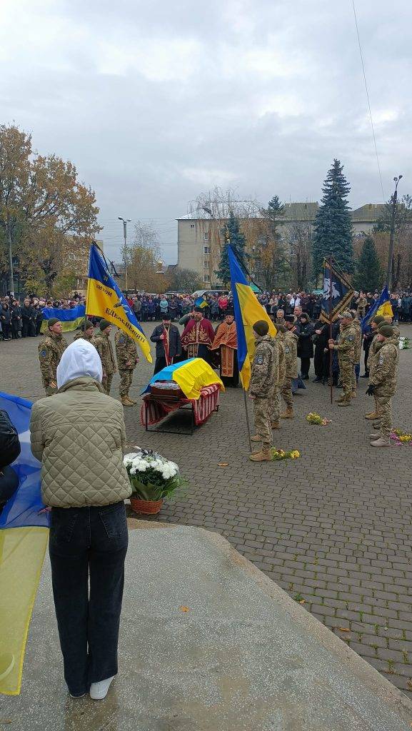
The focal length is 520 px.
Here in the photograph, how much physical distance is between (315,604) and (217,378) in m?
6.67

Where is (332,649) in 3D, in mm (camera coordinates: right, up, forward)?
(860, -1932, 3568)

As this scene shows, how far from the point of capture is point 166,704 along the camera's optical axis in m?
3.03

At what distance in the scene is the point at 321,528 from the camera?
5.64 metres

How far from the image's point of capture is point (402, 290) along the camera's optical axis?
42219mm

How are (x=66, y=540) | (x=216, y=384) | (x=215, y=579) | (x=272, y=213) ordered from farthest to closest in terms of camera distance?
1. (x=272, y=213)
2. (x=216, y=384)
3. (x=215, y=579)
4. (x=66, y=540)

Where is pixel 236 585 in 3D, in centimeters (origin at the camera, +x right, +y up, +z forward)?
(25, -182, 434)

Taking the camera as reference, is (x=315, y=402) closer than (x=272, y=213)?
Yes

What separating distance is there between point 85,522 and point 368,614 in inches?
103

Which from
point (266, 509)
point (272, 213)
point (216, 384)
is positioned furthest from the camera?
point (272, 213)

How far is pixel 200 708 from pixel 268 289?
4878 centimetres

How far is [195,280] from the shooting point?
65250 millimetres

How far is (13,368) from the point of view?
16.8m

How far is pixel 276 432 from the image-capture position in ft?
31.2

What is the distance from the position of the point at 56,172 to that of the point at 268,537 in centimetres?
3657

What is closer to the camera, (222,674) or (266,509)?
(222,674)

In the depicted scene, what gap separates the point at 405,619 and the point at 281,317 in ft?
28.4

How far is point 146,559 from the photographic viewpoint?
4.71 m

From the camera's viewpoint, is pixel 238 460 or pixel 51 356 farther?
pixel 51 356

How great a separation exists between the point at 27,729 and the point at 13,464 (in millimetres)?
1437

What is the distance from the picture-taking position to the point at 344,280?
11633 mm

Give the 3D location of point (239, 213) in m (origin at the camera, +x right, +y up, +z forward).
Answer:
(3.20, 14.51, 49.91)

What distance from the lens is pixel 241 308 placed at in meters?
8.29
